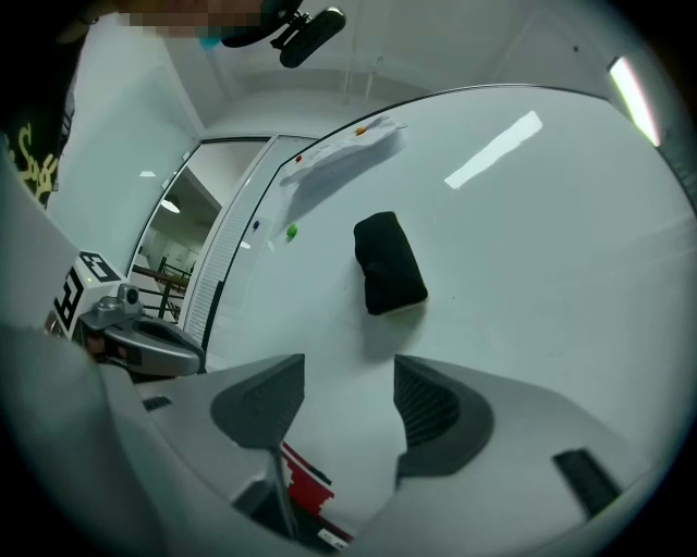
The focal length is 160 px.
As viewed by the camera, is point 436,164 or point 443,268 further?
point 436,164

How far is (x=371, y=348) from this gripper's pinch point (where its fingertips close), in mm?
51

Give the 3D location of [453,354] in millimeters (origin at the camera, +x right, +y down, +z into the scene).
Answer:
(81, 60, 107)

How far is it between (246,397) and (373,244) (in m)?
0.137

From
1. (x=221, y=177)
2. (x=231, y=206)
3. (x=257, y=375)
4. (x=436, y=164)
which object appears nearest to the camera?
(x=257, y=375)

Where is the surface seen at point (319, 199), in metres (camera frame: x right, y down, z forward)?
(-0.059, -0.160, 0.315)

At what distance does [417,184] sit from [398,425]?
26.6 cm

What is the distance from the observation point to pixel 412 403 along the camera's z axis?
81mm

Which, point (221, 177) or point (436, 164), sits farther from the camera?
point (221, 177)

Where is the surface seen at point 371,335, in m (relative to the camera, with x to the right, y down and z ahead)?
(0.023, 0.056, 0.150)

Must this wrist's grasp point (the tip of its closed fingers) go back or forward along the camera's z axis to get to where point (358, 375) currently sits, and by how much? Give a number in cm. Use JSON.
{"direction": "forward", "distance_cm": 3.4}

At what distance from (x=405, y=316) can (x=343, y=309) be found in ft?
0.228

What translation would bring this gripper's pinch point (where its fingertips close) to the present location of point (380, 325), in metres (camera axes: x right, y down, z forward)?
(0.038, -0.007, 0.043)

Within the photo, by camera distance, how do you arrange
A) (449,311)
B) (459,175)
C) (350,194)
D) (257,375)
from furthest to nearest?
(350,194)
(459,175)
(449,311)
(257,375)

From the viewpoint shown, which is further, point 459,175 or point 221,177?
point 221,177

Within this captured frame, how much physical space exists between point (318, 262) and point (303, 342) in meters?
0.112

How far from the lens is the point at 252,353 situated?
0.250m

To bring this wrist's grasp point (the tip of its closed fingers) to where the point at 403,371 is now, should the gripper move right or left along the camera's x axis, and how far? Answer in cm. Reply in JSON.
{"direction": "right", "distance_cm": 4.3}

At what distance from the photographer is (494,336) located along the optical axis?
9.4 cm

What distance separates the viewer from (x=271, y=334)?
236 millimetres

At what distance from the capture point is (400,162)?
227 mm

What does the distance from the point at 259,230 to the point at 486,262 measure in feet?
1.771

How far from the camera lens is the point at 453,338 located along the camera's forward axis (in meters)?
0.111

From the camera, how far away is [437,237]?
0.493 ft

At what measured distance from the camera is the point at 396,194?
0.204m

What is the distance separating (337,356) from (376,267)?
0.102 m

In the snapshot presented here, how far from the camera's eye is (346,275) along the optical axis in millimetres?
196
